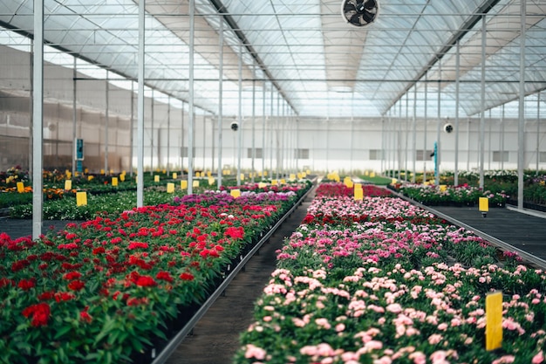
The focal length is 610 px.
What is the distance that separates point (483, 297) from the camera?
21.2 ft

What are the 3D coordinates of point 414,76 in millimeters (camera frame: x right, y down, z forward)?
(8675, -6460, 37281)

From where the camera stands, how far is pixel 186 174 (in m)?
48.4

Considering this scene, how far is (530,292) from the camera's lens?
5988 millimetres

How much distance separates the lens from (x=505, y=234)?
11.5 meters

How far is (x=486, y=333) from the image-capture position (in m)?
4.48

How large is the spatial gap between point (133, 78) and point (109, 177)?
5276mm

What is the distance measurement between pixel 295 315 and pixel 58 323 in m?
1.74

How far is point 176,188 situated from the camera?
25094 mm

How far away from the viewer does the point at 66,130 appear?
92.4 ft

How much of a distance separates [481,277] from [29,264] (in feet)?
15.6

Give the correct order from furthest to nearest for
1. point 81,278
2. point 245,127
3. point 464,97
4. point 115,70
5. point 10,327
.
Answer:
point 245,127 → point 464,97 → point 115,70 → point 81,278 → point 10,327

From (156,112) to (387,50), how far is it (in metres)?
18.6

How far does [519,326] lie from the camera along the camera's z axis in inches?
188

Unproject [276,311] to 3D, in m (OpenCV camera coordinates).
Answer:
(0.03, 1.01, 4.77)

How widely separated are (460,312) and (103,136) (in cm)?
3011

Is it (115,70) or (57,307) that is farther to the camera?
(115,70)

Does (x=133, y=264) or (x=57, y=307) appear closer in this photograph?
(x=57, y=307)

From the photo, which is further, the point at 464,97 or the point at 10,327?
the point at 464,97

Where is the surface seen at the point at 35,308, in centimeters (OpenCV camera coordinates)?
(-159, 85, 407)

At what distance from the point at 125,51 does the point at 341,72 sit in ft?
54.5

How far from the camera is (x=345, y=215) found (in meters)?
13.3

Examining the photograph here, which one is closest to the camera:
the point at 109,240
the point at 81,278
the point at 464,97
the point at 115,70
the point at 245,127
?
the point at 81,278
